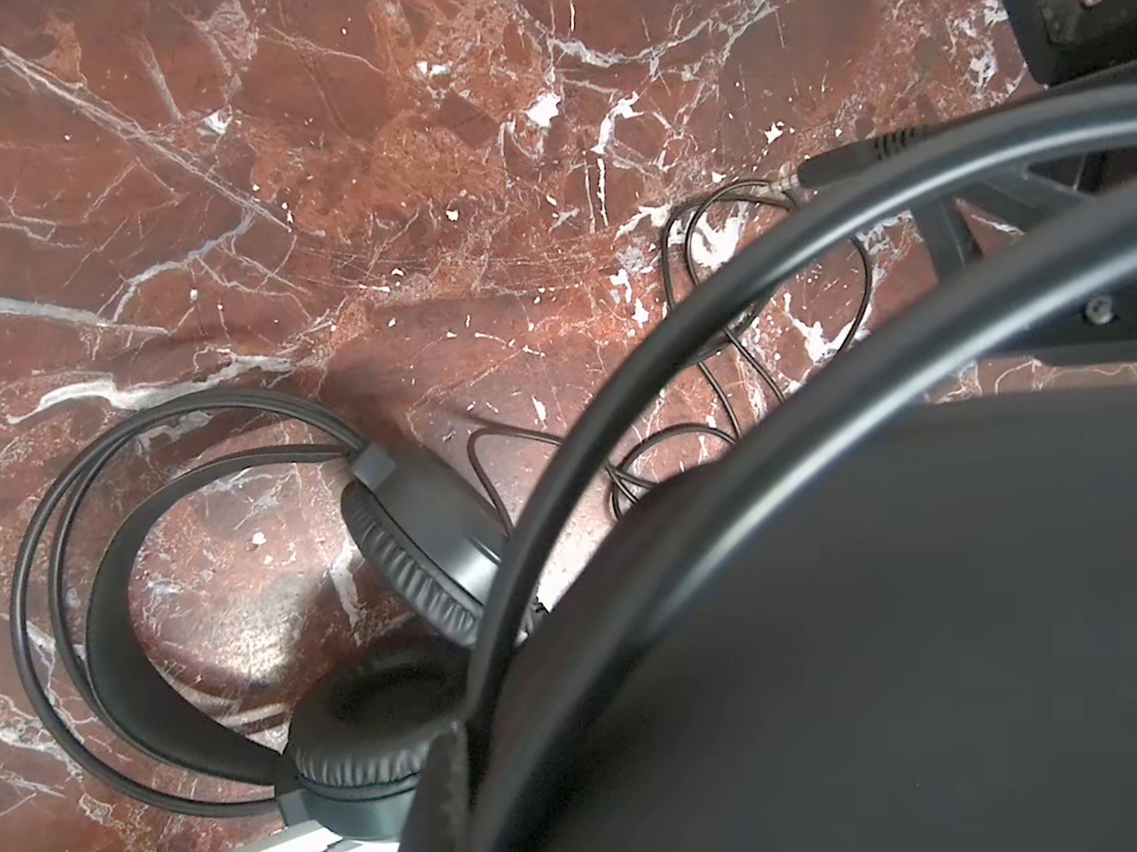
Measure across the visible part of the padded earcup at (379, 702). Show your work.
Real size ~ 8.3 cm
Edges: (326, 792), (415, 642)
Apparent size = sqrt((415 - 326)**2 + (792 - 642)**2) = 174 px
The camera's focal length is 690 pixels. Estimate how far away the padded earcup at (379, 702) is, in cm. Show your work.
Depth = focal length * real size / apparent size = 690 * 8.3 / 174 = 32.9 cm
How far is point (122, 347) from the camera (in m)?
0.33
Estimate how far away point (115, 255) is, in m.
0.33
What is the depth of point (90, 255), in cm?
32.6
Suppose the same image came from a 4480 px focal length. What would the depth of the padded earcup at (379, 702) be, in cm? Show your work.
Depth = focal length * real size / apparent size = 4480 * 8.3 / 174 = 213.7 cm
